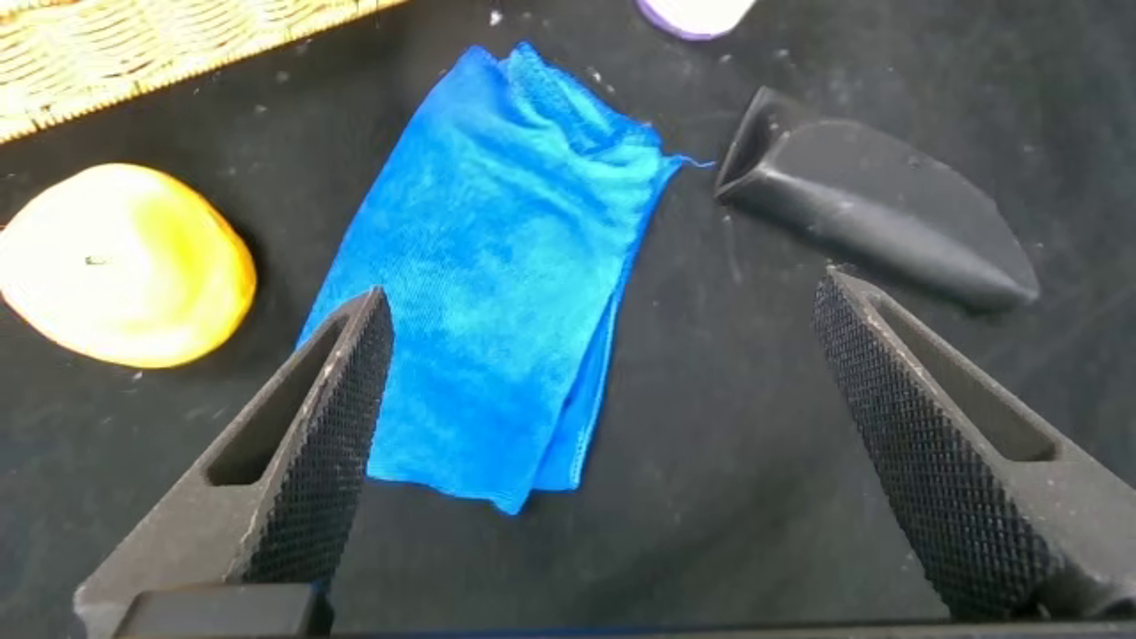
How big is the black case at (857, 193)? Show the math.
Actual size ≈ 17.2 cm
Edge pixels: (733, 137), (1033, 274)
Size in pixels = √((1033 − 733)² + (274 − 137)²) = 330 px
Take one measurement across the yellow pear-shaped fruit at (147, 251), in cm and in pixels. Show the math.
Actual size ≈ 6.6 cm
Edge pixels: (55, 344), (202, 197)
Size in pixels = √((202 − 55)² + (344 − 197)²) = 208 px
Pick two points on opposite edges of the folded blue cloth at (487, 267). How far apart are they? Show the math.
Actual size ≈ 18.9 cm
Edge pixels: (414, 483), (556, 68)
Size in pixels = √((556 − 414)² + (483 − 68)²) = 439 px
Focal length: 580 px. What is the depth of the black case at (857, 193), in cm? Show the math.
Depth = focal length × actual size ÷ size in pixels = 580 × 17.2 ÷ 330 = 30.2 cm
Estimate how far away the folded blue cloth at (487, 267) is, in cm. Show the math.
Depth = focal length × actual size ÷ size in pixels = 580 × 18.9 ÷ 439 = 25.0 cm
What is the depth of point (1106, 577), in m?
0.062
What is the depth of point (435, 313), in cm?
22.7
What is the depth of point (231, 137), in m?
0.243
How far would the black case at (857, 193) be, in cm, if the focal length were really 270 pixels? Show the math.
Depth = focal length × actual size ÷ size in pixels = 270 × 17.2 ÷ 330 = 14.1 cm
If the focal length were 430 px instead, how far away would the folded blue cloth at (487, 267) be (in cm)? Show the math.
Depth = focal length × actual size ÷ size in pixels = 430 × 18.9 ÷ 439 = 18.5 cm
